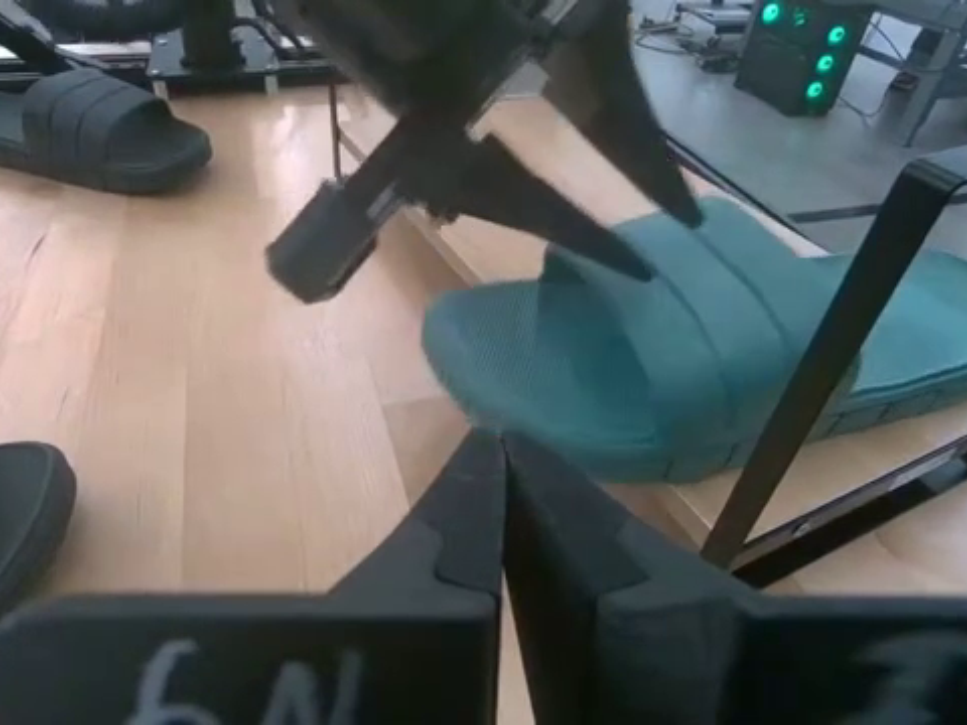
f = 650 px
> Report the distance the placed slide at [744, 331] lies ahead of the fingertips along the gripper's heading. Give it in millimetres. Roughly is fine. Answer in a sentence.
Along the gripper's pointing direction, the placed slide at [744, 331] lies ahead of the fingertips by 104 millimetres.
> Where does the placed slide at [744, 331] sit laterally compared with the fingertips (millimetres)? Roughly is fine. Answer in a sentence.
To be in line with the placed slide at [744, 331], the fingertips should slide 86 millimetres right.
